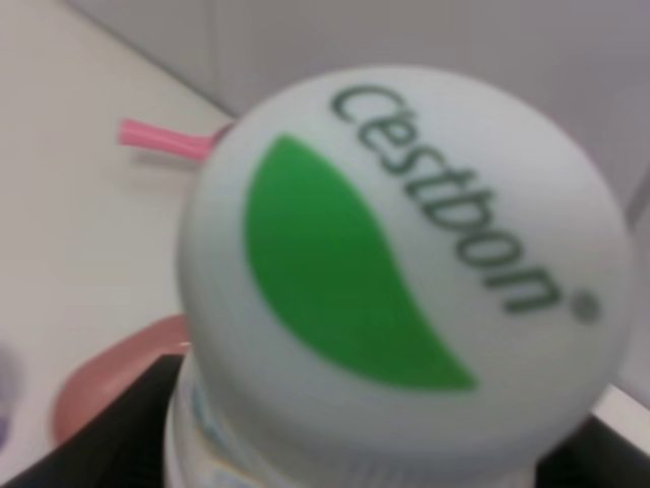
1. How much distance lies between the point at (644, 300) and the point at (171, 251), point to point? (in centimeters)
35.2
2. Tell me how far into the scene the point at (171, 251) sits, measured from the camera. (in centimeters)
50.3
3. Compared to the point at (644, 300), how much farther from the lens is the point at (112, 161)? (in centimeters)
16.4
